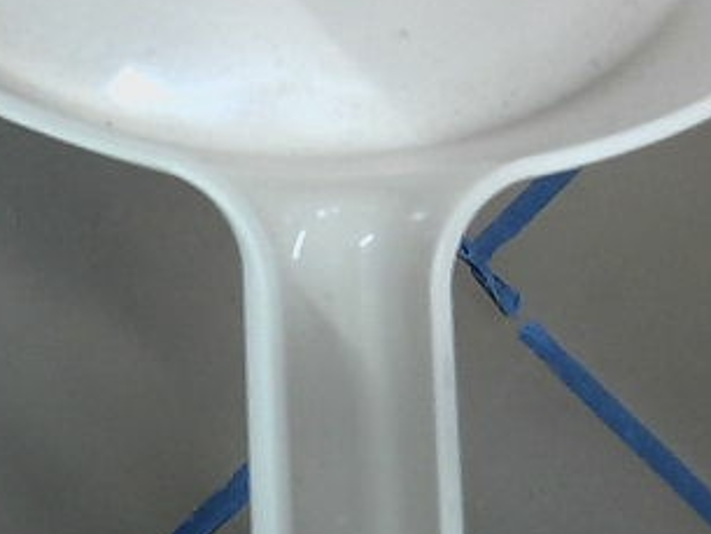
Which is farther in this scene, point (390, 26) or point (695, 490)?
point (695, 490)

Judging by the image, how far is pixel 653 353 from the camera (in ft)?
1.326

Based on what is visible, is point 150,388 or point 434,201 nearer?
point 434,201

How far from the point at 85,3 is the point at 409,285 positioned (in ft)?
0.305

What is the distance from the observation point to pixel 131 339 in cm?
36.7

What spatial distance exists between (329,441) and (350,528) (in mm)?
12

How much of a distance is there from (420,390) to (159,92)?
0.086 meters

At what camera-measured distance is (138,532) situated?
34.5 cm

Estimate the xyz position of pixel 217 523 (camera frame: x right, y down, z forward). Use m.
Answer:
(-0.045, 0.085, 0.351)

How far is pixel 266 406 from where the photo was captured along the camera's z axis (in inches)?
5.68

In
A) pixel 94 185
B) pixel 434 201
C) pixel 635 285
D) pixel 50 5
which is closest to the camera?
pixel 434 201

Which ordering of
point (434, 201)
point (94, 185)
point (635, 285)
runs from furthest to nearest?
point (635, 285), point (94, 185), point (434, 201)

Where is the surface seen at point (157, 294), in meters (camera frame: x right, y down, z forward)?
(-0.069, 0.010, 0.375)

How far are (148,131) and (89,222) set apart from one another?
190 millimetres

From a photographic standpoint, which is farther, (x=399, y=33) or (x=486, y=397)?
(x=486, y=397)

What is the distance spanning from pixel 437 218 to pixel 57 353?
24.1 cm

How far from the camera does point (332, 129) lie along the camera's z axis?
8.05 inches

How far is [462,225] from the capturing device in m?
0.151

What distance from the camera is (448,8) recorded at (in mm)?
213

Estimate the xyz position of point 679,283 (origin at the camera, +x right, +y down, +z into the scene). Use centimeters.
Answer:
(12.1, 0.7, 41.6)

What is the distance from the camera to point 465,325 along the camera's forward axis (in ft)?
1.288

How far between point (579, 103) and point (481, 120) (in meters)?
0.019

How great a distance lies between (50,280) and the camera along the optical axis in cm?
36.9
